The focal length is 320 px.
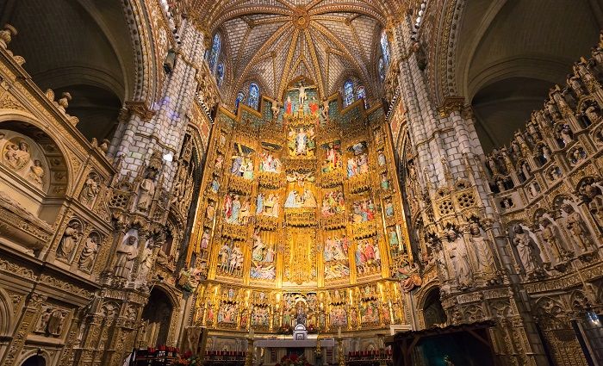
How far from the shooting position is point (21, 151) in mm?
9102

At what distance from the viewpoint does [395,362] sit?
9570mm

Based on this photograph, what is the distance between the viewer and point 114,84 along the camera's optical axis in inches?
640

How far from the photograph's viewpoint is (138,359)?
35.6 ft

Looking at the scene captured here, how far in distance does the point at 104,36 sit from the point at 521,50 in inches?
791

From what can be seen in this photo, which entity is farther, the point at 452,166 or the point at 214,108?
the point at 214,108

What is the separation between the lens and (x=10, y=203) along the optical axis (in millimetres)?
8000

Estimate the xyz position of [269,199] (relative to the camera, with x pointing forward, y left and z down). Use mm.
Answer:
(22125, 2232, 1131)

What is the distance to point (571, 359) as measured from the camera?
9.18 metres

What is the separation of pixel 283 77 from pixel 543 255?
24.5m

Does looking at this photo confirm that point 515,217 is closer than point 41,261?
No

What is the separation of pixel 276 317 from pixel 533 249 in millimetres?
12820

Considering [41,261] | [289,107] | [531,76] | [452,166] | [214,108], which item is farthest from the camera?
[289,107]

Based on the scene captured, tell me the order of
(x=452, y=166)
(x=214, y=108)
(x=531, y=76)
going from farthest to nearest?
(x=214, y=108), (x=531, y=76), (x=452, y=166)

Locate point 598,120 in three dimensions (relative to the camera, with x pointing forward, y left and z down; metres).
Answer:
(8.55, -7.93, -1.68)

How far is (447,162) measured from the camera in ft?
43.2

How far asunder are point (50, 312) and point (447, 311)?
12.8 m

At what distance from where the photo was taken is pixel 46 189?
9930 millimetres

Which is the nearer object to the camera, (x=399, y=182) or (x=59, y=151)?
(x=59, y=151)

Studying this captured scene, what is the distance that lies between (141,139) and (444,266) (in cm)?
1340

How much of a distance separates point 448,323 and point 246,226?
41.4ft

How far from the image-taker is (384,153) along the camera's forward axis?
20969 mm

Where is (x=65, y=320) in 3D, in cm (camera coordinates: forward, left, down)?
(959, 706, 413)
